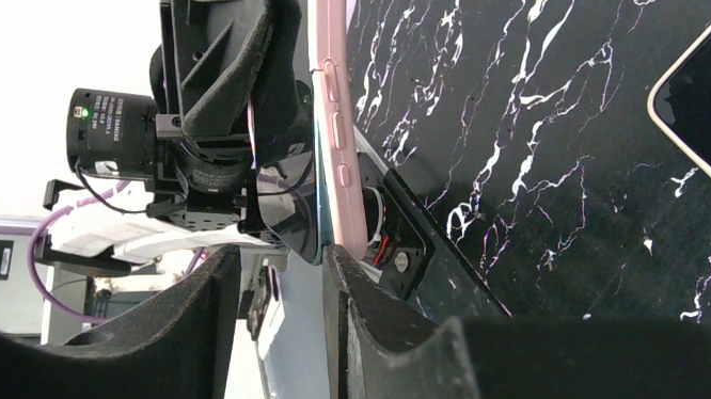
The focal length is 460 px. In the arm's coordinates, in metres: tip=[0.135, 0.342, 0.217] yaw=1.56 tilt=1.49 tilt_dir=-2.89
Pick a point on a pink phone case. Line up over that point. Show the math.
Pink phone case: at (350, 195)
Where the gripper would land: (706, 292)
Gap right in the image ≈ 0.007 m (as if seen from straight overhead; perspective puts the point's pixel left of the landing spot)
Gap up in the image ≈ 0.022 m
Image right, in the arm's axes = (cos(yaw), sin(yaw)) = (cos(1.56), sin(1.56)) = (0.011, 1.000)
Image up, in the arm's axes = (-sin(yaw), cos(yaw)) = (-1.000, 0.011)
Move = gap right × image right + gap up × image up = 0.007 × (0.011, 1.000) + 0.022 × (-1.000, 0.011) = (-0.022, 0.007) m
Target = tip + move = (0.135, 0.342) + (-0.022, 0.007) = (0.113, 0.349) m
Distance to move = √((-0.022)² + 0.007²) = 0.023 m
Lined up before the move (within 0.02 m)? 0.023 ≥ 0.02, so no
